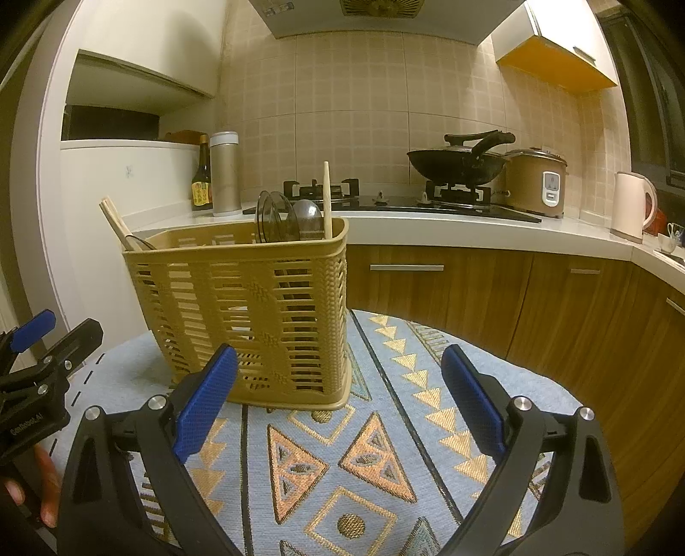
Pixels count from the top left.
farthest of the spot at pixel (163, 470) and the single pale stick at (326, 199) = single pale stick at (326, 199)
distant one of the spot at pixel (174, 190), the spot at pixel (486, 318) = spot at pixel (174, 190)
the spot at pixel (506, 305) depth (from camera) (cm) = 51.4
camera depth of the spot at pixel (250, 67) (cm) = 81.3
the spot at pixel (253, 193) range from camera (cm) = 102.5
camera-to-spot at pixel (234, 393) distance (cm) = 20.5
